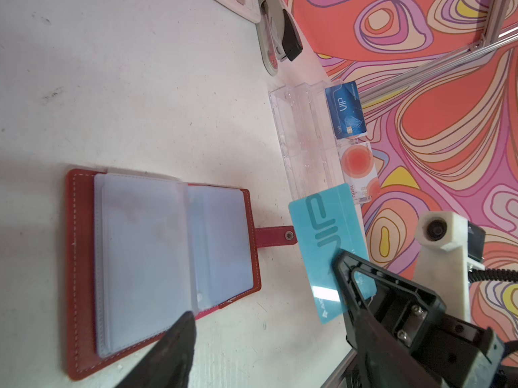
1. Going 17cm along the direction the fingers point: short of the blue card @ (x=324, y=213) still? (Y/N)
N
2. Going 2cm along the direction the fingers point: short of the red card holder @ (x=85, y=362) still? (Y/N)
N
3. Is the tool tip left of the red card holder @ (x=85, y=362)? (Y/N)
N
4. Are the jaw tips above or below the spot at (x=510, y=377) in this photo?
above
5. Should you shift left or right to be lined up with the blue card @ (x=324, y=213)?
right
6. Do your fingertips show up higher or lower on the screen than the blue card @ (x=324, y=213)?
lower
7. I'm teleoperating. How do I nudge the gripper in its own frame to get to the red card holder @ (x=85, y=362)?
left by 9.8cm, down by 3.6cm, forward by 0.8cm
